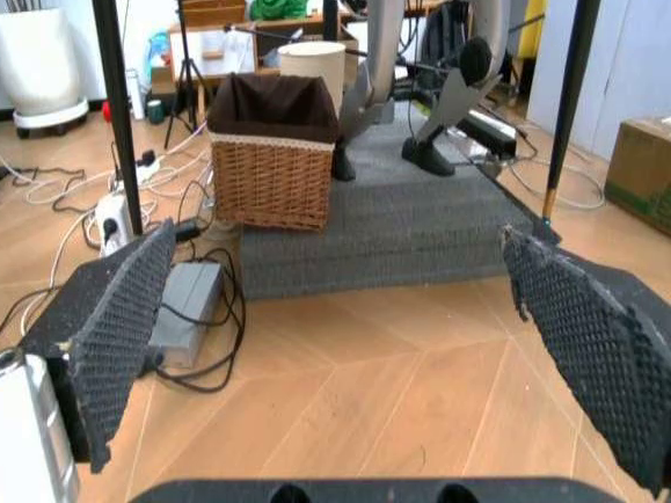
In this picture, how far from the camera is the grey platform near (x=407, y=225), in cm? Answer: 98.4 centimeters or so.
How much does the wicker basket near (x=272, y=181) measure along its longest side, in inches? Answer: close to 11.2 inches
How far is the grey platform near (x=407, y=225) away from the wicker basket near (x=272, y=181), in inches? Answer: Roughly 14.3 inches in a straight line.
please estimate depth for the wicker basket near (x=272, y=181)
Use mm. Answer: It's roughly 928 millimeters from the lens.
